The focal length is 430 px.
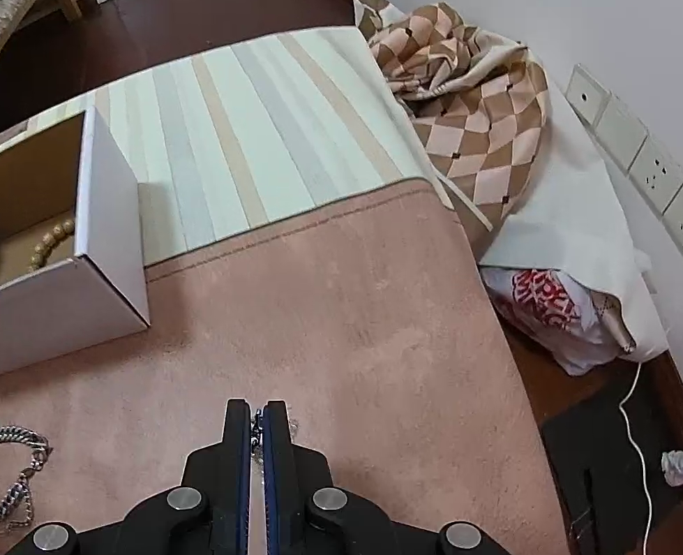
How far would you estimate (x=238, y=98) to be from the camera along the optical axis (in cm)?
31.4

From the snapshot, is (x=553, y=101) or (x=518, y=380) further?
(x=553, y=101)

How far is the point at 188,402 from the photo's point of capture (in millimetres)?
190

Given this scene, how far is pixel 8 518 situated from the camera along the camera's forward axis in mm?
150

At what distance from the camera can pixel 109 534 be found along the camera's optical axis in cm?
5.8

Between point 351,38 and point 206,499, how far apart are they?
1.352 ft

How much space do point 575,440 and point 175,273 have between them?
0.630 m

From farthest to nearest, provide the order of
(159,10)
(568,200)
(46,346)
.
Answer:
(159,10)
(568,200)
(46,346)

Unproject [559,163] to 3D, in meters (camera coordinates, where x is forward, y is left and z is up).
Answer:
(0.630, -0.366, 0.188)

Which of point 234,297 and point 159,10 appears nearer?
point 234,297

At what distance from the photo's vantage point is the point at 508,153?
0.595 metres

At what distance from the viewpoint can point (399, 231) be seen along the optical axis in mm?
240

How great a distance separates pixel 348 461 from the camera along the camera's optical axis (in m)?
0.176

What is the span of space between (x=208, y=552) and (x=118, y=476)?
0.481ft

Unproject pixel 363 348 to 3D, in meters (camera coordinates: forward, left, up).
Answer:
(0.204, -0.011, -0.034)

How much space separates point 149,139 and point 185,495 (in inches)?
11.55

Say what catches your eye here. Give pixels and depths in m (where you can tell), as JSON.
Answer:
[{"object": "white box", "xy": [14, 317], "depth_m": 0.161}, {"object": "thin chain", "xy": [257, 431]}]

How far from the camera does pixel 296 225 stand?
0.244 meters
